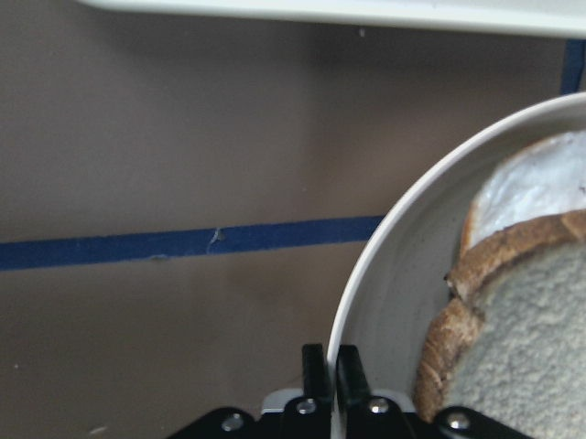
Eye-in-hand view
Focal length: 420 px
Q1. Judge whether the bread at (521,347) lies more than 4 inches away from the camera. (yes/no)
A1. yes

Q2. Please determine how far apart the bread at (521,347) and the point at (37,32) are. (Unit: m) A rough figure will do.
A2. 0.18 metres

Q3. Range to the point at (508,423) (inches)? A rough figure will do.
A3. 6 inches

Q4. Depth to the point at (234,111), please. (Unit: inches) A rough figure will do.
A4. 6 inches

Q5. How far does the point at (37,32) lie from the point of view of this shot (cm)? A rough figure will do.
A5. 13 centimetres

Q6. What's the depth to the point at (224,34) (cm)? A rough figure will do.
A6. 14 centimetres

